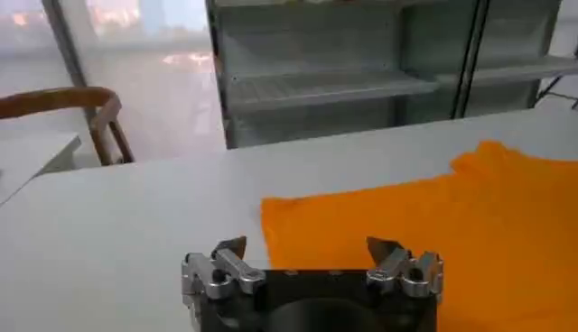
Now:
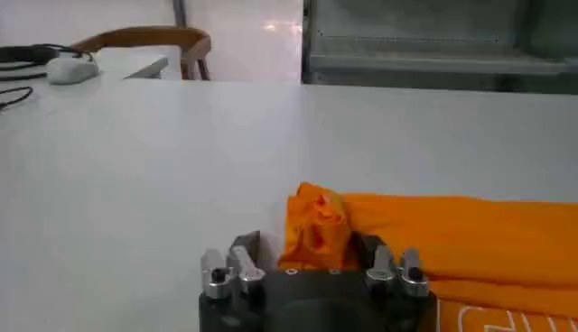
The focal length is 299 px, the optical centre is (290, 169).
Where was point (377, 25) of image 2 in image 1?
[284, 63]
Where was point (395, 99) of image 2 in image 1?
[322, 151]
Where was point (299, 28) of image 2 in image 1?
[212, 73]
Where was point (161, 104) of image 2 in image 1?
[93, 204]
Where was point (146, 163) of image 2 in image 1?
[102, 289]
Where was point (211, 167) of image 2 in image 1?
[175, 275]
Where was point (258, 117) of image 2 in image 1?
[204, 200]
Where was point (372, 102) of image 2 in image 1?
[304, 159]
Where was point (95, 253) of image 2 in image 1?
out of view
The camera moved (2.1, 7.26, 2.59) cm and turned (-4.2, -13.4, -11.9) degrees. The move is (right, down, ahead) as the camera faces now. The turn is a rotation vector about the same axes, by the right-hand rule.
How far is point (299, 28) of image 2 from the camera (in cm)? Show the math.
In image 1: (212, 73)
Lens distortion: small
Without the rotation = (212, 73) rotated by (4.2, 13.4, 11.9) degrees = (306, 44)
Disparity in y = 44 - 28 = 16 px
Pixels from centre = 44 - 169 = -125 px
Depth = (focal length × move down - pixels from centre × move ahead) / disparity = (299 × 7.26 - (-125) × 2.59) / 16 = (2170.74 - (-323.75)) / 16 = 2494.49 / 16 = 155.9 cm
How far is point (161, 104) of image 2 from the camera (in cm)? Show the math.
In image 1: (93, 204)
Lens distortion: small
Without the rotation = (93, 204) rotated by (4.2, 13.4, 11.9) degrees = (181, 149)
Disparity in y = 149 - 104 = 45 px
Pixels from centre = 149 - 169 = -20 px
Depth = (focal length × move down - pixels from centre × move ahead) / disparity = (299 × 7.26 - (-20) × 2.59) / 45 = (2170.74 - (-51.8)) / 45 = 2222.54 / 45 = 49.4 cm
